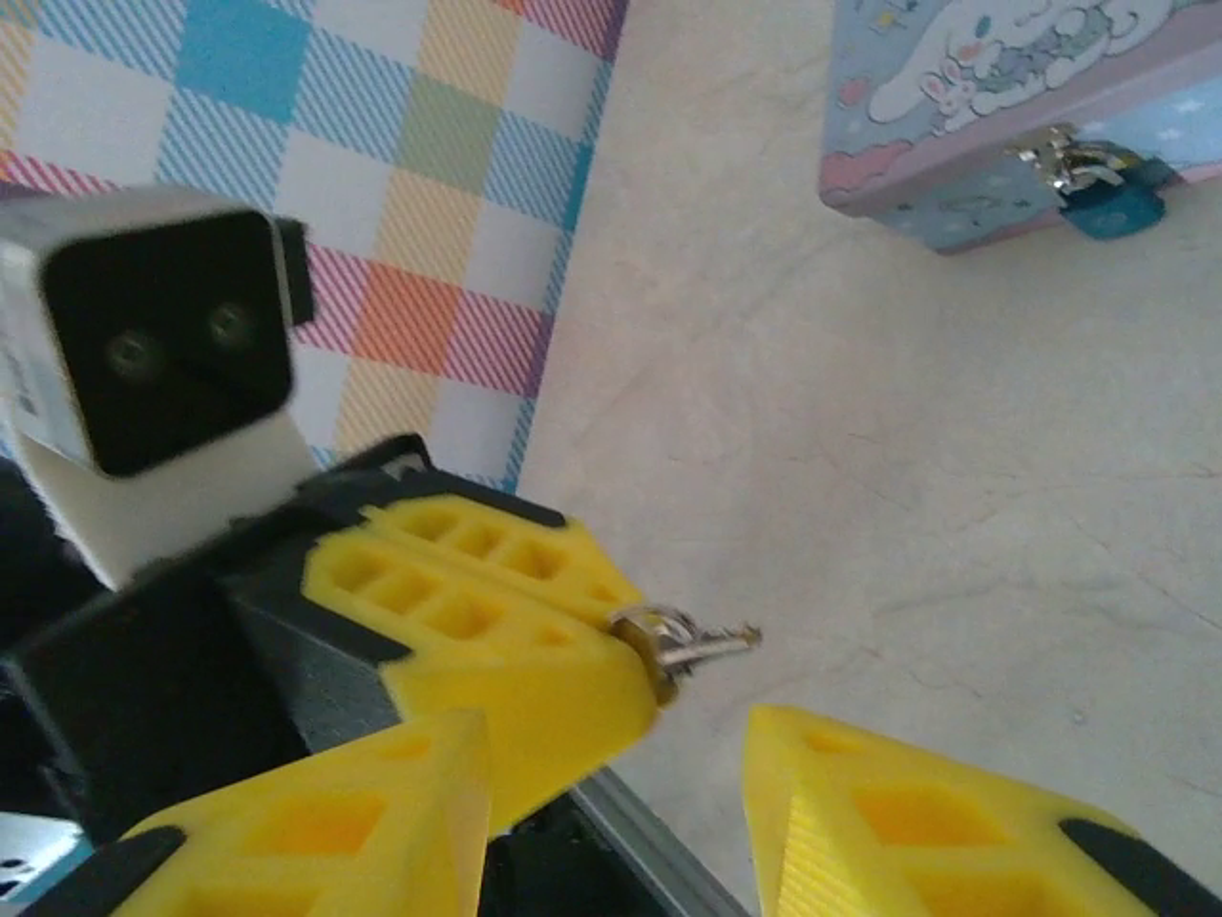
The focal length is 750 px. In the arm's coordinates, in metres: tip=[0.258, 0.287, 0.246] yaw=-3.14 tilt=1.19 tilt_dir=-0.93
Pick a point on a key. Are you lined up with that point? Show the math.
Key: at (692, 644)
Spot straight below the gripper: right of the picture
Gap right in the picture ~ -0.007 m
Gap up in the picture ~ 0.014 m
Picture right, in the arm's axes = (cos(yaw), sin(yaw)) = (cos(-3.14), sin(-3.14)) = (-1.000, -0.002)
Picture up, in the arm's axes = (-sin(yaw), cos(yaw)) = (0.002, -1.000)
Move = gap right * picture right + gap up * picture up = -0.007 * (-1.000, -0.002) + 0.014 * (0.002, -1.000) = (0.007, -0.014) m
Goal = tip + move = (0.258, 0.287) + (0.007, -0.014) = (0.265, 0.273) m
Distance to move = sqrt(0.007**2 + (-0.014)**2) = 0.016 m
Lined up (within 0.02 m)? 0.016 < 0.02, so yes
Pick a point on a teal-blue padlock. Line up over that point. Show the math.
Teal-blue padlock: at (1114, 203)
Spot straight below the gripper: right of the picture
Gap right in the picture ~ 0.005 m, after correcting for the viewing angle (in raw pixels, the point is left of the landing spot)
Gap up in the picture ~ 0.177 m
Picture right, in the arm's axes = (cos(yaw), sin(yaw)) = (cos(-3.14), sin(-3.14)) = (-1.000, -0.002)
Picture up, in the arm's axes = (-sin(yaw), cos(yaw)) = (0.002, -1.000)
Move = gap right * picture right + gap up * picture up = 0.005 * (-1.000, -0.002) + 0.177 * (0.002, -1.000) = (-0.005, -0.177) m
Goal = tip + move = (0.258, 0.287) + (-0.005, -0.177) = (0.253, 0.110) m
Distance to move = sqrt((-0.005)**2 + (-0.177)**2) = 0.177 m
Lined up already (within 0.02 m)? 0.177 >= 0.02, so no
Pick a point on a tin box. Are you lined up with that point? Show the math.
Tin box: at (993, 106)
Spot straight below the gripper: right of the picture
Gap right in the picture ~ -0.004 m
Gap up in the picture ~ 0.201 m
Picture right, in the arm's axes = (cos(yaw), sin(yaw)) = (cos(-3.14), sin(-3.14)) = (-1.000, -0.002)
Picture up, in the arm's axes = (-sin(yaw), cos(yaw)) = (0.002, -1.000)
Move = gap right * picture right + gap up * picture up = -0.004 * (-1.000, -0.002) + 0.201 * (0.002, -1.000) = (0.004, -0.201) m
Goal = tip + move = (0.258, 0.287) + (0.004, -0.201) = (0.262, 0.086) m
Distance to move = sqrt(0.004**2 + (-0.201)**2) = 0.201 m
Lined up (within 0.02 m)? 0.201 >= 0.02, so no
